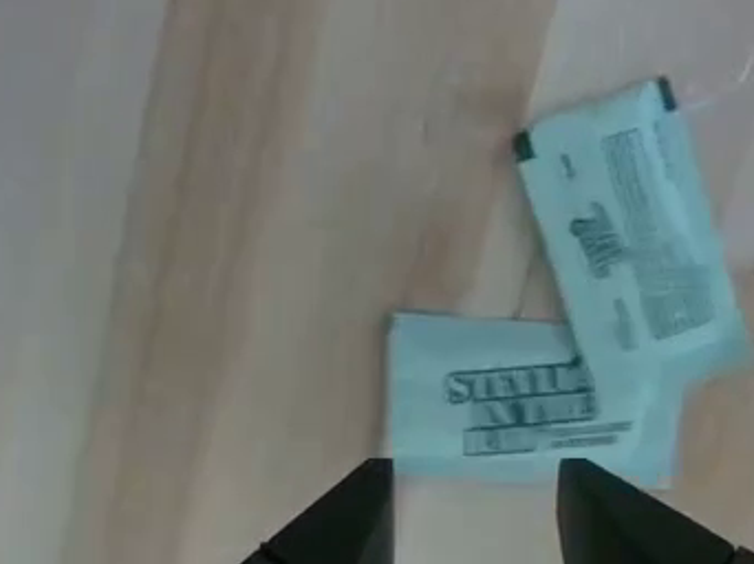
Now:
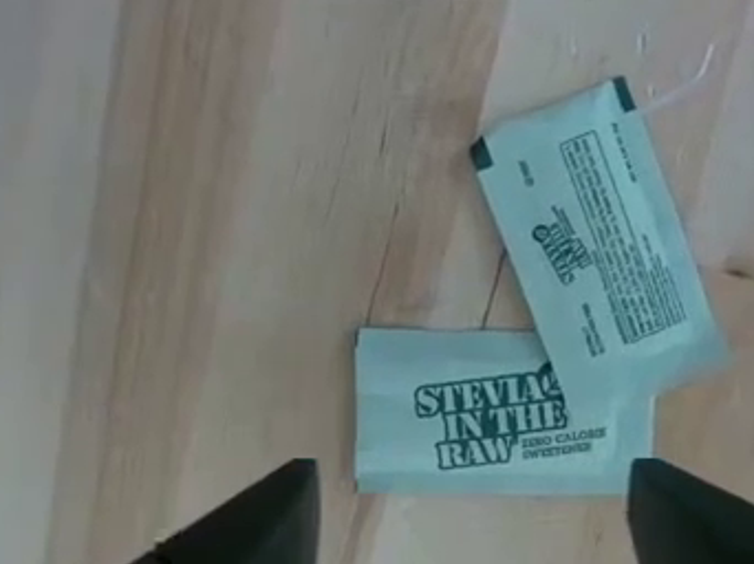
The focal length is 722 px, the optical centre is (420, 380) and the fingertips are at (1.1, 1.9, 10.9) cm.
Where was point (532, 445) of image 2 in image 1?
[559, 435]
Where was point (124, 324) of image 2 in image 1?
[158, 304]
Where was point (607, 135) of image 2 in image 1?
[648, 133]
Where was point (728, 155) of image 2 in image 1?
out of view
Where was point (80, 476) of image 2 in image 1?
[105, 460]
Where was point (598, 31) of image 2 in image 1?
[646, 31]
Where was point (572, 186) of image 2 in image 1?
[611, 181]
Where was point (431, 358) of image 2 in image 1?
[463, 345]
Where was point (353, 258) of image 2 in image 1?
[391, 243]
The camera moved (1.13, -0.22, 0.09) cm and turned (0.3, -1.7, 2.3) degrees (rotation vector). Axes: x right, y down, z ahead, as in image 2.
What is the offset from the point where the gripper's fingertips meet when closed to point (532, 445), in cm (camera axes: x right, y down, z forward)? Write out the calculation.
Match in image 1: (559, 435)
Lens distortion: small
Without the rotation = (559, 435) rotated by (-0.3, 1.7, -2.3) degrees = (584, 433)
Parallax in x = 584 - 532 = 52 px
Pixels from centre = 584 - 420 = 164 px
Depth = (focal length * move right - pixels from centre * move ahead) / parallax = (722 * 1.13 - 164 * 0.09) / 52 = (815.86 - 14.76) / 52 = 801.1 / 52 = 15.4 cm
Right of the camera = (x - centre x) * depth / focal length = (532 - 420) * 15.4 / 722 = 2.4 cm
Down from the camera = (y - centre y) * depth / focal length = (445 - 380) * 15.4 / 722 = 1.4 cm
From the fingertips = (right, down, depth) - fingertips = (2.4, 1.4, 15.4) - (1.1, 1.9, 10.9) = (1.3, -0.5, 4.5) cm
Would the fingertips close on that exact spot? no
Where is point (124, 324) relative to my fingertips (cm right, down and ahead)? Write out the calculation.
Match in image 1: (158, 304)
Lens distortion: small
Without the rotation = (158, 304) rotated by (-0.3, 1.7, -2.3) degrees = (179, 319)
Parallax in x = 179 - 124 = 55 px
Pixels from centre = 179 - 420 = -241 px
Depth = (focal length * move right - pixels from centre * move ahead) / parallax = (722 * 1.13 - (-241) * 0.09) / 55 = (815.86 - (-21.69)) / 55 = 837.55 / 55 = 15.2 cm
Right of the camera = (x - centre x) * depth / focal length = (124 - 420) * 15.2 / 722 = -6.2 cm
Down from the camera = (y - centre y) * depth / focal length = (324 - 380) * 15.2 / 722 = -1.2 cm
From the fingertips = (right, down, depth) - fingertips = (-6.2, -1.2, 15.2) - (1.1, 1.9, 10.9) = (-7.3, -3.1, 4.3) cm
Would the fingertips close on that exact spot? no
